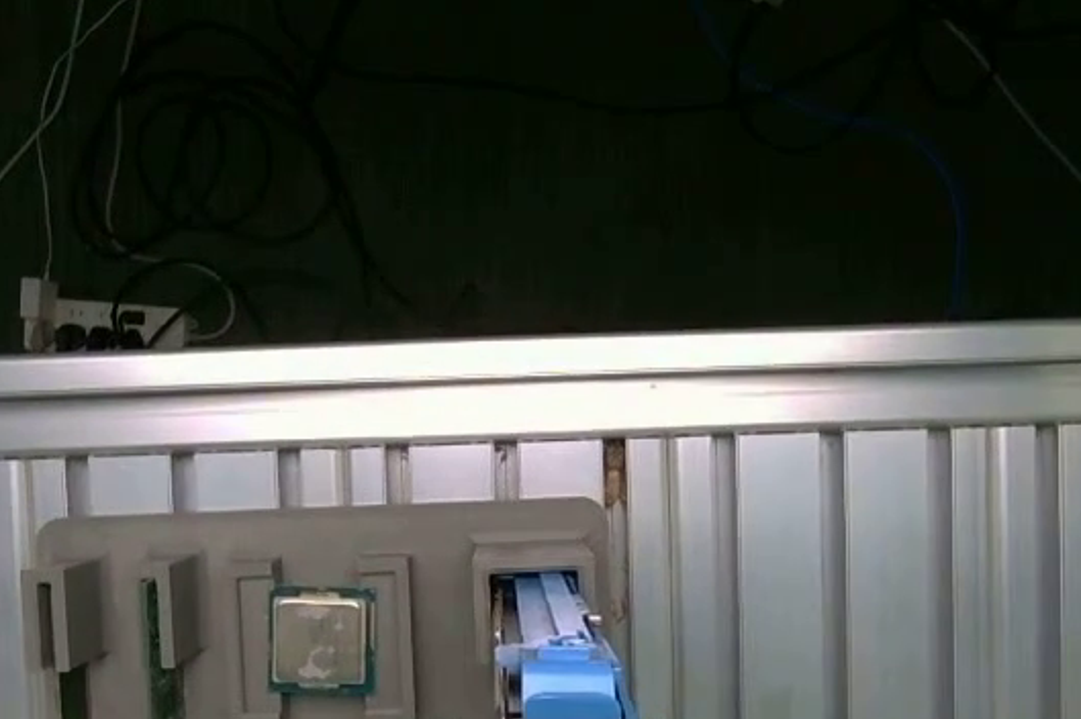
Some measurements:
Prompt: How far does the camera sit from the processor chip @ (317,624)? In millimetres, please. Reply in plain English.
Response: 278 mm.

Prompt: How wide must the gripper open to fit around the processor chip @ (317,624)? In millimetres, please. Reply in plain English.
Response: About 33 mm, judging by the image.

